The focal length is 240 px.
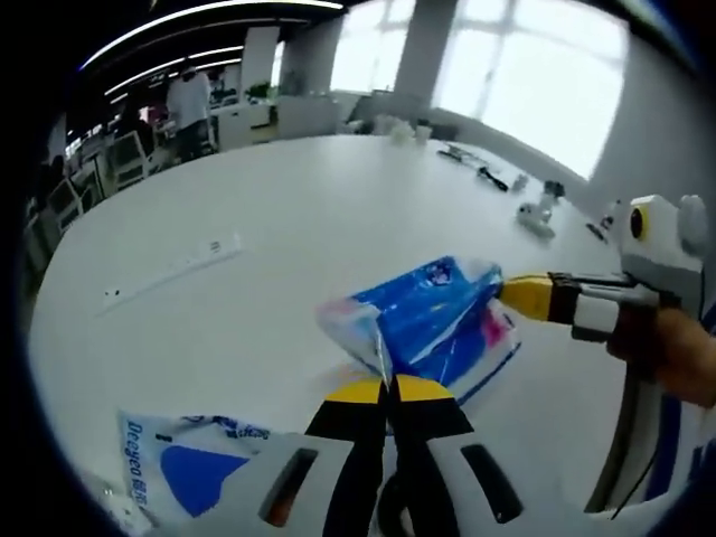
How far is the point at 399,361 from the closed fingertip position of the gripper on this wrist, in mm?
15

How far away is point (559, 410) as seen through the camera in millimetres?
200

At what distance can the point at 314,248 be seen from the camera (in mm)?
328

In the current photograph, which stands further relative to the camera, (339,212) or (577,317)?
(339,212)

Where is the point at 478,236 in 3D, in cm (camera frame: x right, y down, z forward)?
(19.3, -7.8, 44.0)

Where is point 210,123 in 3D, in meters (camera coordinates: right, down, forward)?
(-1.824, -1.638, 1.660)

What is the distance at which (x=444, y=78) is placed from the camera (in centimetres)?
173.7

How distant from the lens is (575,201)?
1369 millimetres

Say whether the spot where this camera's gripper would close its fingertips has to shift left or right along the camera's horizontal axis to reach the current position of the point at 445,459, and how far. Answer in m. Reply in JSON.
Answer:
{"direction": "right", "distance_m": 0.020}

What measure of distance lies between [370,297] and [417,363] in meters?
0.053

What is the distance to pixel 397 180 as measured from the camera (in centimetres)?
56.4

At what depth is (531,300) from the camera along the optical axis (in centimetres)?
13.4

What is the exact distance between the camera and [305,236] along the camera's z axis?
0.344 metres

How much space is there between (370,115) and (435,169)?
4.912ft

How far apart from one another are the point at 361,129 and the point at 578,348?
1.922 meters

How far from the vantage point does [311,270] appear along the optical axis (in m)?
0.298

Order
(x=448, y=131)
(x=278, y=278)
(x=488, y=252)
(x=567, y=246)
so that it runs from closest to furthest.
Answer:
(x=278, y=278) → (x=488, y=252) → (x=567, y=246) → (x=448, y=131)

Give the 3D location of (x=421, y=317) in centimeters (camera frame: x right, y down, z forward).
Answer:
(2.6, 2.6, 14.7)

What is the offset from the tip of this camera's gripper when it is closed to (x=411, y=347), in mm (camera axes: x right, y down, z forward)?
(21, -9, 11)

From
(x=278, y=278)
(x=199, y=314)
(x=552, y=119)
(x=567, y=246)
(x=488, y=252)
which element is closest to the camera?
(x=199, y=314)

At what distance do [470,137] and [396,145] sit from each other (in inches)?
59.45

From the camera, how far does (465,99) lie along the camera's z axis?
1717mm

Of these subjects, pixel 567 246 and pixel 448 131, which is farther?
pixel 448 131

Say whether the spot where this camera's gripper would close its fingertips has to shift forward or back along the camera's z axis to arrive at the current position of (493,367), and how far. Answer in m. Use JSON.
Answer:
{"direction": "forward", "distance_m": 0.021}

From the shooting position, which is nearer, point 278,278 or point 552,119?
point 278,278

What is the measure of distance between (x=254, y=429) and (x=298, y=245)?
248 mm

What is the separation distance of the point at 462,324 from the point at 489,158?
1365mm
